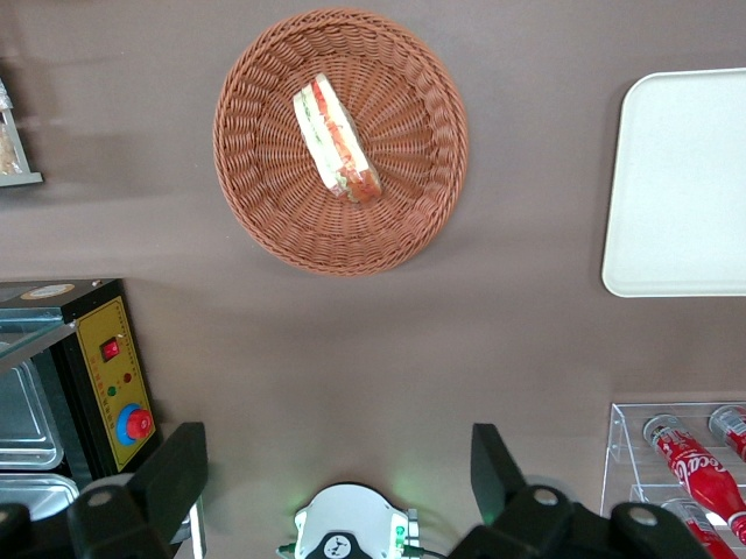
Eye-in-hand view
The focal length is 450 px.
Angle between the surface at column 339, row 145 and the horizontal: 17°
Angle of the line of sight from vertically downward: 19°
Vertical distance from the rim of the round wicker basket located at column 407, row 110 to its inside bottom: 0.045 m
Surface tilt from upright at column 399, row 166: 89°
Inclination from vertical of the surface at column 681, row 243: 90°
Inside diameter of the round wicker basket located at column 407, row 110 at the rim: 0.277 m
